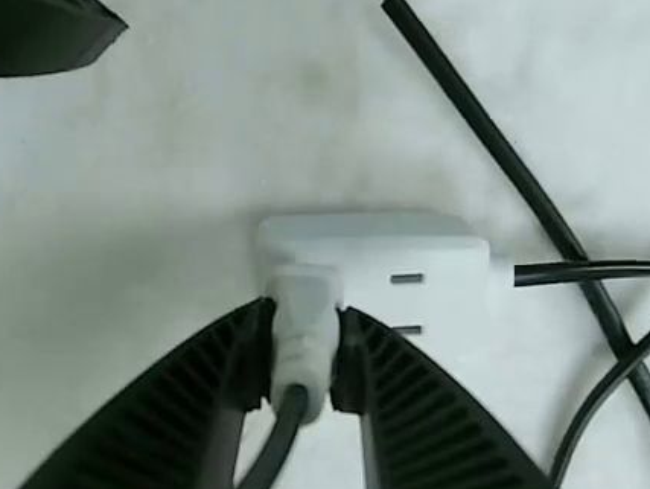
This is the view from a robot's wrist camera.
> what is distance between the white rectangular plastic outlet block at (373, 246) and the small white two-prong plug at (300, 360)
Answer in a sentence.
The white rectangular plastic outlet block at (373, 246) and the small white two-prong plug at (300, 360) are 1.4 inches apart.
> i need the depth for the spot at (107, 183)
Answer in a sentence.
From where the picture was taken, the spot at (107, 183) is about 6.4 inches away.
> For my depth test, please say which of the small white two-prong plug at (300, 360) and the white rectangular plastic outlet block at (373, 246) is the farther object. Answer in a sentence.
Between the small white two-prong plug at (300, 360) and the white rectangular plastic outlet block at (373, 246), the one lying at greater depth is the white rectangular plastic outlet block.
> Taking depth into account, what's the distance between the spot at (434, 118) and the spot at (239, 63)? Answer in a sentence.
Measured point to point, the spot at (434, 118) and the spot at (239, 63) are 1.9 inches apart.
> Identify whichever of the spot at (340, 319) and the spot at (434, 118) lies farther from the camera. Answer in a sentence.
Between the spot at (434, 118) and the spot at (340, 319), the one that lies farther from the camera is the spot at (434, 118).
